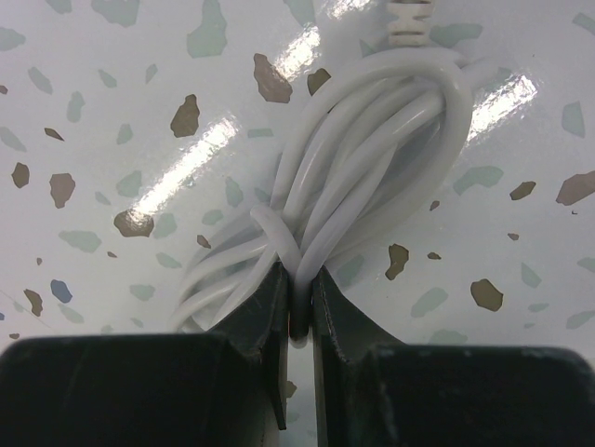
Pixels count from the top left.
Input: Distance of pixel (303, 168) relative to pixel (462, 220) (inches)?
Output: 2.9 inches
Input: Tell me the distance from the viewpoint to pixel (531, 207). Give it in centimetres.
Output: 15.4 centimetres
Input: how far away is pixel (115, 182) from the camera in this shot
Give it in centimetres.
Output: 17.1 centimetres
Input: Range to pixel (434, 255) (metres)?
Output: 0.169 metres
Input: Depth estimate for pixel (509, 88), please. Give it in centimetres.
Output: 13.5 centimetres
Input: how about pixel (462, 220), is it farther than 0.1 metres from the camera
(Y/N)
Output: Y
